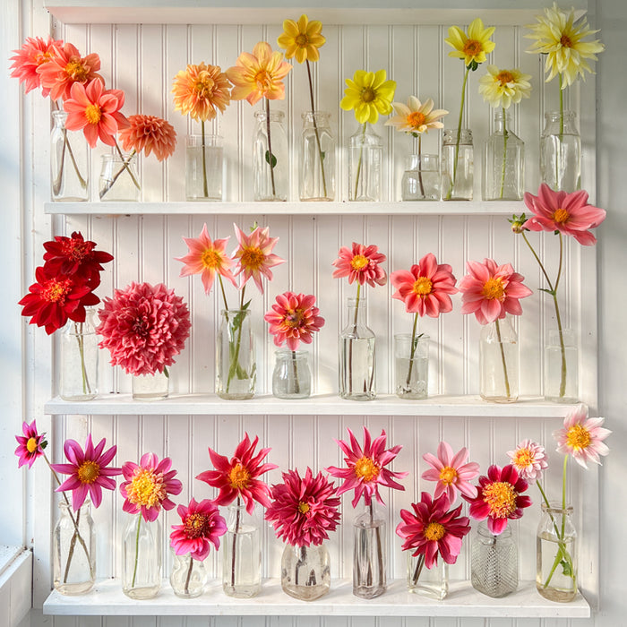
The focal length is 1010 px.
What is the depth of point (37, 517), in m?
1.48
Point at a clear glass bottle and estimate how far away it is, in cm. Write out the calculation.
Location: (356, 355)
Edge pixels: (356, 298), (357, 399)
Size in the image = √((357 - 356)² + (399 - 298)²) = 101 px
Real size ≈ 14.5 cm
Distance = focal length · real size / size in the image = 1010 · 14.5 / 101 = 145.0 cm
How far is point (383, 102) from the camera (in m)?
1.40
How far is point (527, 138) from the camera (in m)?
1.48
